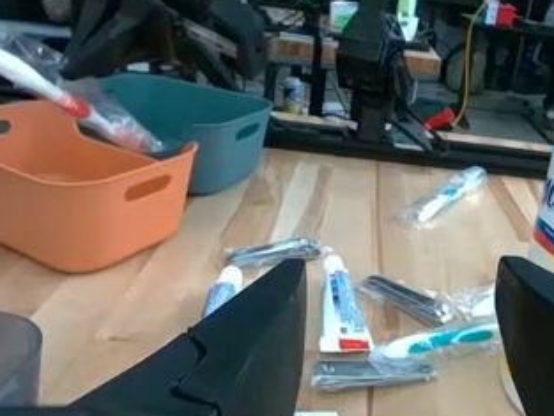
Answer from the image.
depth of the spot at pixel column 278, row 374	8.2 cm.
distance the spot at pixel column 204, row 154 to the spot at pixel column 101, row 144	9.5 cm.
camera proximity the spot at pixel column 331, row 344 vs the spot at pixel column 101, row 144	The spot at pixel column 331, row 344.
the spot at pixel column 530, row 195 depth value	66.1 cm.
